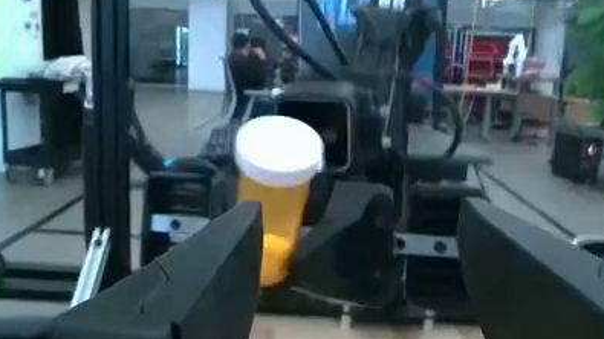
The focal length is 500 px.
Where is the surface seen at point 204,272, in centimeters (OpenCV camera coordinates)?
(-1.4, 1.5, 7.3)

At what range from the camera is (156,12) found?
4.360m

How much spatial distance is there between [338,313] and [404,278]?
424 mm

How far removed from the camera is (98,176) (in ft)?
2.022

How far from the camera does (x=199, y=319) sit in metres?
0.068

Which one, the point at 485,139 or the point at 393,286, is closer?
the point at 393,286

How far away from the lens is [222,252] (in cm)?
7.9

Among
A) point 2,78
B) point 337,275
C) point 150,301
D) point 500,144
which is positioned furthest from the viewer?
point 500,144

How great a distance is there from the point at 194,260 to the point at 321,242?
0.128 metres

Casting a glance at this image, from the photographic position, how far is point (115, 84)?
0.596m

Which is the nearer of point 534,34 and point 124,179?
point 124,179

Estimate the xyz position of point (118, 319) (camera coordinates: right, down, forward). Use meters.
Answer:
(-0.022, 0.018, 0.060)

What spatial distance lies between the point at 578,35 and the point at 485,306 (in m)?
0.501

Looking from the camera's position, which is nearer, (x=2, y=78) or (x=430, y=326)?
(x=430, y=326)

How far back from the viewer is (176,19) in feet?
14.390

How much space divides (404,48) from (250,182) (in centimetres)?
34.4

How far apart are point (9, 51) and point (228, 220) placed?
167.14 inches

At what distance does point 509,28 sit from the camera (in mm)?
4673

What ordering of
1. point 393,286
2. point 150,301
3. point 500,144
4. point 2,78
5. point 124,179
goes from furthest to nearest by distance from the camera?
point 500,144
point 2,78
point 124,179
point 393,286
point 150,301

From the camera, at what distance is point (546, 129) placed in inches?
188.85

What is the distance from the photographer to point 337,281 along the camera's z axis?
0.212 meters

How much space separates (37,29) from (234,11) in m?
1.559

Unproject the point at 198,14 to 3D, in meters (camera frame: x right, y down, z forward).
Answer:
(-0.911, -1.365, 4.272)
